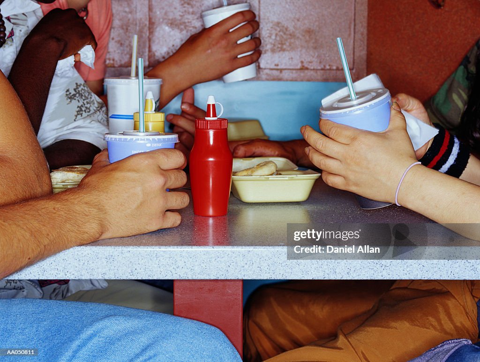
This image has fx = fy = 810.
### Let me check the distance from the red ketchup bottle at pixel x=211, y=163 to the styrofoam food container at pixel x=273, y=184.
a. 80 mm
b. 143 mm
b.

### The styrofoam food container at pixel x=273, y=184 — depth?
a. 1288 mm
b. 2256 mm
a.

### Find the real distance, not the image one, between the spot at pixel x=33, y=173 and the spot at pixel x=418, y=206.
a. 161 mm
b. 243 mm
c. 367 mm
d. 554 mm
d.

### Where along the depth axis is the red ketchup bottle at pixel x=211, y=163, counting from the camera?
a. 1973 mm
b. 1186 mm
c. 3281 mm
b.

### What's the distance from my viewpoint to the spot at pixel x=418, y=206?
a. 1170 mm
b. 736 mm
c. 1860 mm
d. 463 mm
a.

